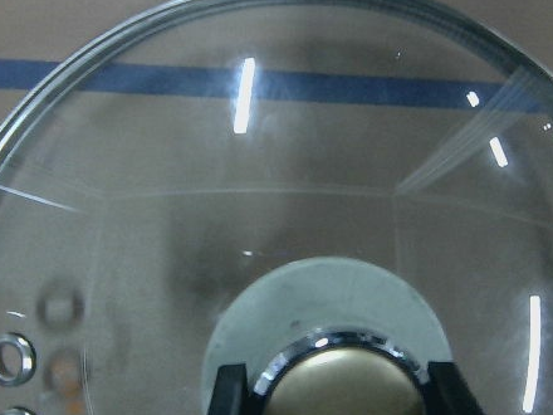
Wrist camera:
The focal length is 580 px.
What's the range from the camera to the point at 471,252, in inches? 8.3 in.
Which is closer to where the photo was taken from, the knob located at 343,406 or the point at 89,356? The knob located at 343,406.
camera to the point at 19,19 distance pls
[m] 0.197 m.
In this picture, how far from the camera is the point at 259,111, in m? 0.203 m.
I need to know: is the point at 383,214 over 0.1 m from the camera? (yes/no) Yes.
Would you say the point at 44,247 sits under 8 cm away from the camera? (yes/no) No.
